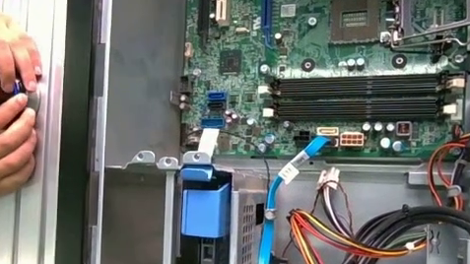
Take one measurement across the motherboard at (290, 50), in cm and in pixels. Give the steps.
Actual size ≈ 24.2 cm
Opposite edges: (185, 50), (469, 50)
Size in pixels = 469 - 185 = 284 px
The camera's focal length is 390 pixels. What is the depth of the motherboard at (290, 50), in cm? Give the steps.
Depth = focal length * actual size / size in pixels = 390 * 24.2 / 284 = 33.2 cm
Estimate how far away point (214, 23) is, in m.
0.367
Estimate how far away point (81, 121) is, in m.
0.227
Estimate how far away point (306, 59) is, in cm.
34.3
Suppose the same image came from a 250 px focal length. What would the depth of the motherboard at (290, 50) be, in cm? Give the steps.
Depth = focal length * actual size / size in pixels = 250 * 24.2 / 284 = 21.3 cm
